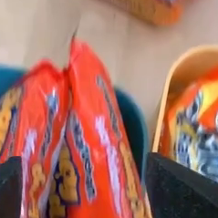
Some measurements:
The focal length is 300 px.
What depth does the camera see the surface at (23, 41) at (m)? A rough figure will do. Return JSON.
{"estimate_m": 0.29}
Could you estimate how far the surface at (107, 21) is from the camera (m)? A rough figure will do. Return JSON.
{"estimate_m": 0.31}
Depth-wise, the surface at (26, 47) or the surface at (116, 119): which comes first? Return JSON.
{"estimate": "surface at (116, 119)"}
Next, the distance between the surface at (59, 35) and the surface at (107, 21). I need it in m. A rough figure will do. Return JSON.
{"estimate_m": 0.05}
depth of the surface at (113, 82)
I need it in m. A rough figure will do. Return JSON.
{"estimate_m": 0.29}
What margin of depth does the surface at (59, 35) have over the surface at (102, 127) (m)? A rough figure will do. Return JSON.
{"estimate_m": 0.15}
